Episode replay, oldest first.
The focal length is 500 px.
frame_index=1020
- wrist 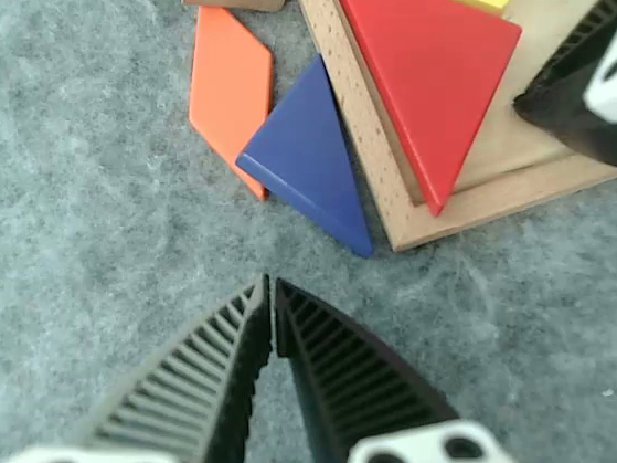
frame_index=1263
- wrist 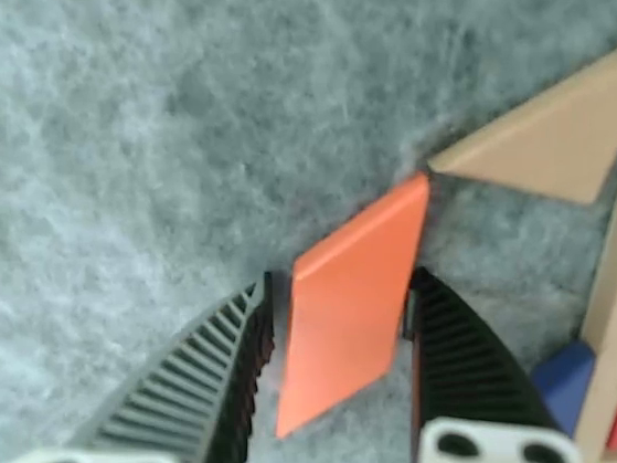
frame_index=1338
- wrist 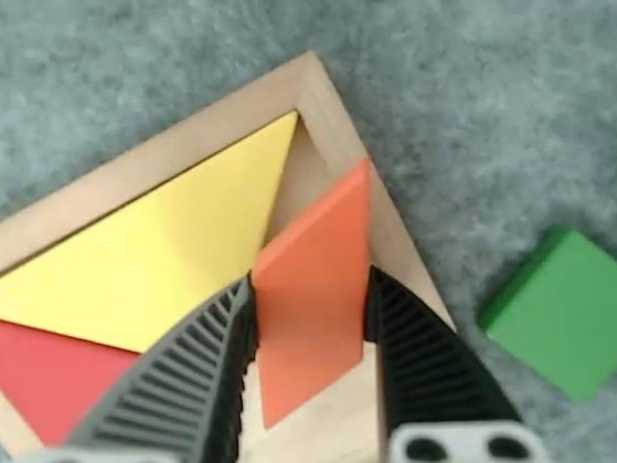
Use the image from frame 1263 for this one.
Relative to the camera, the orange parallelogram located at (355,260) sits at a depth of 3.8 in.
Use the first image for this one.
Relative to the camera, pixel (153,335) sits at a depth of 5.4 in.
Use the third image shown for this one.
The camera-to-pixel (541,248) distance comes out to 5.0 in.
